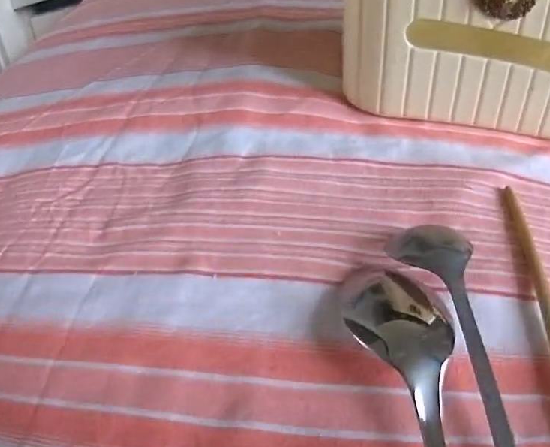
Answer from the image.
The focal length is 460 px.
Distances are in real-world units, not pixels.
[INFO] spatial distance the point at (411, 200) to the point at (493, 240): 44 millimetres
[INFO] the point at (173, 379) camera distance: 155 millimetres
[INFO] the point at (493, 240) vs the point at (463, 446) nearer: the point at (463, 446)
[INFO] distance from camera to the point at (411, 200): 217 millimetres
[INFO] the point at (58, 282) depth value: 192 millimetres
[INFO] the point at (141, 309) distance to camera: 178 millimetres
